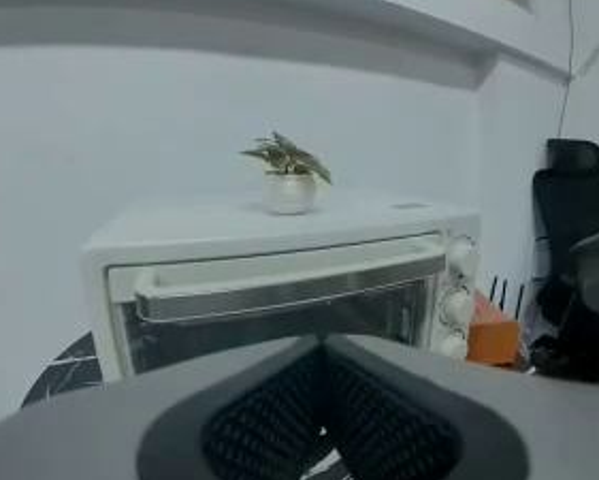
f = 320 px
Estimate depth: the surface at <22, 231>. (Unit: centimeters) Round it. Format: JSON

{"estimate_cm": 62}

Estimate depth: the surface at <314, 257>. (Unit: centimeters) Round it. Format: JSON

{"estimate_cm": 29}

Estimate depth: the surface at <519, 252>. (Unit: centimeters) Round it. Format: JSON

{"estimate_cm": 124}

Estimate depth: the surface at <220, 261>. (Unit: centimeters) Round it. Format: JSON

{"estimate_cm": 27}

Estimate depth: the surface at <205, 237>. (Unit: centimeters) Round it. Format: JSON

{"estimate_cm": 26}

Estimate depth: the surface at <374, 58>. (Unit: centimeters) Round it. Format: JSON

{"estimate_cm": 86}

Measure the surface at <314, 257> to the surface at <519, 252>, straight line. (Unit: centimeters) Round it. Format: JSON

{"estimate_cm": 134}

